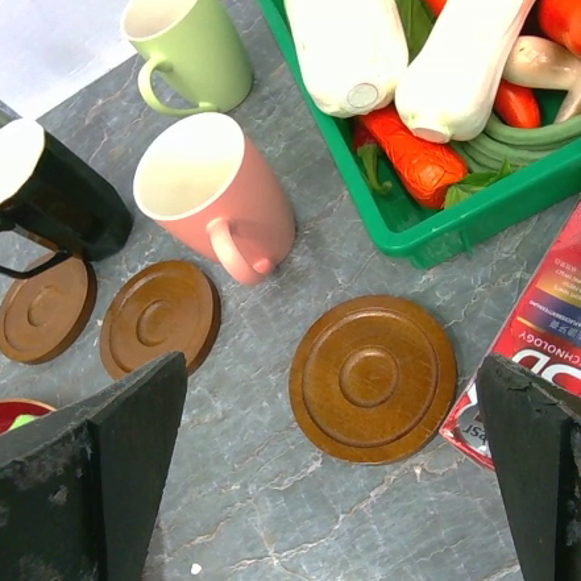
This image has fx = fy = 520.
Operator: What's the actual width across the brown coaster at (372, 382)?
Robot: 0.108 meters.
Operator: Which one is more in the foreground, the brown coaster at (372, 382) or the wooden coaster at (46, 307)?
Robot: The brown coaster.
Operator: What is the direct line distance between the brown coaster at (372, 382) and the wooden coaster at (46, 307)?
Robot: 0.325 meters.
